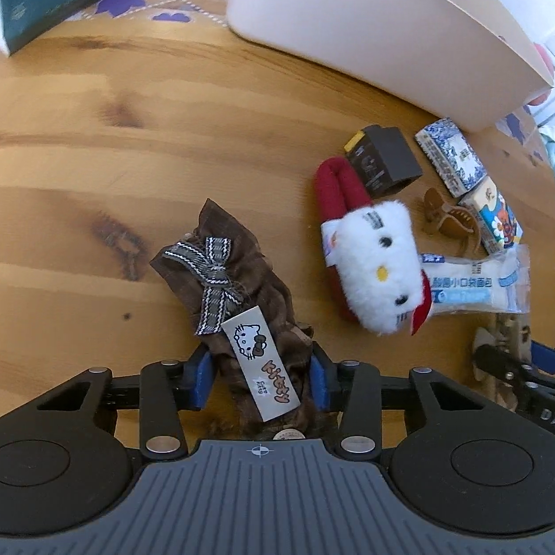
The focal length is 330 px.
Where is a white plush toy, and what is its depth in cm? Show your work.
Position in the image: (376, 258)
Opposite edges: (364, 206), (392, 332)
Span in the image = √((392 − 364)² + (332 − 206)²) = 129 px
Real span ≈ 6.8 cm
Depth = focal length × real span ÷ span in the image = 330 × 6.8 ÷ 129 = 17.4 cm
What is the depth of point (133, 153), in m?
0.19
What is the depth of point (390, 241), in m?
0.16
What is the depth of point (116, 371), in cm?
15.6
